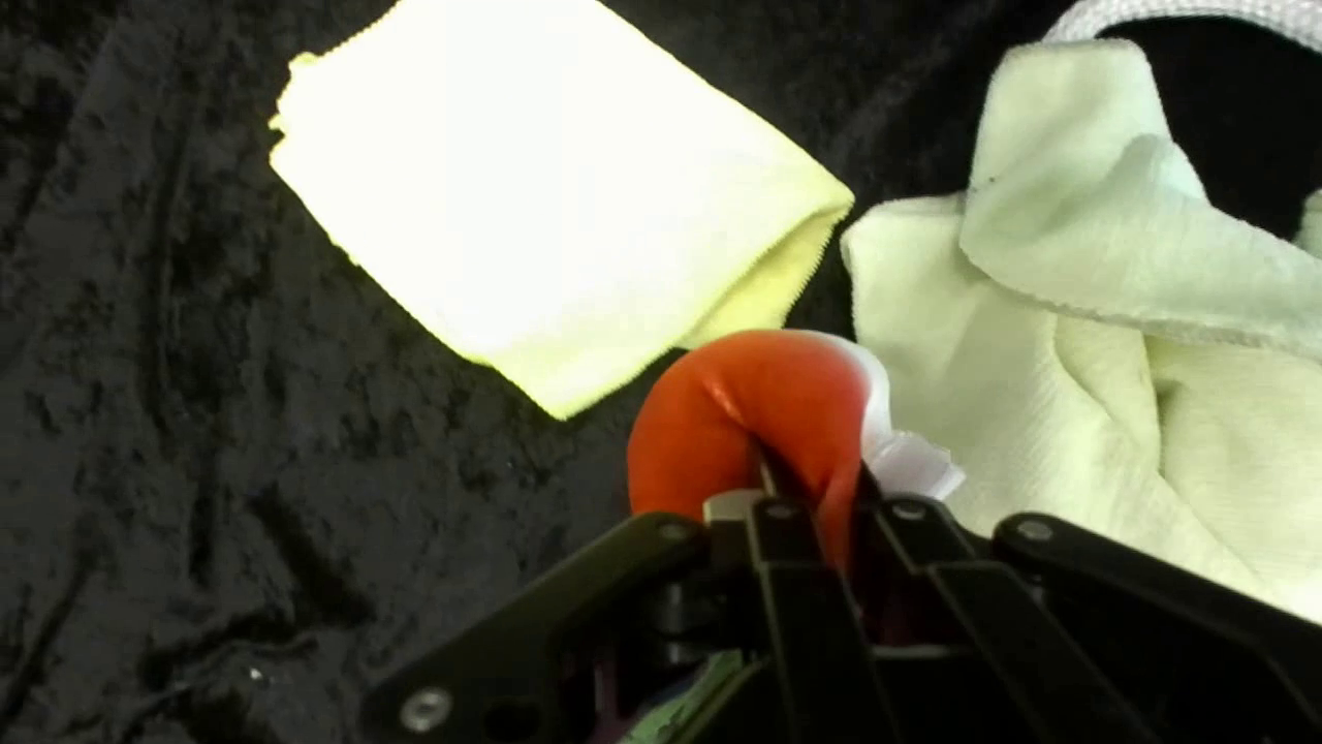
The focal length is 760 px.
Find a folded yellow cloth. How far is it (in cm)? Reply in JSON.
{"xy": [577, 197], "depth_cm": 26.6}
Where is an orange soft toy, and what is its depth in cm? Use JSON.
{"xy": [714, 413], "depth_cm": 16.3}
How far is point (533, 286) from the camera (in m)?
0.27
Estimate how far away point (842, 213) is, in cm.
27.6
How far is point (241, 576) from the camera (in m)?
0.33
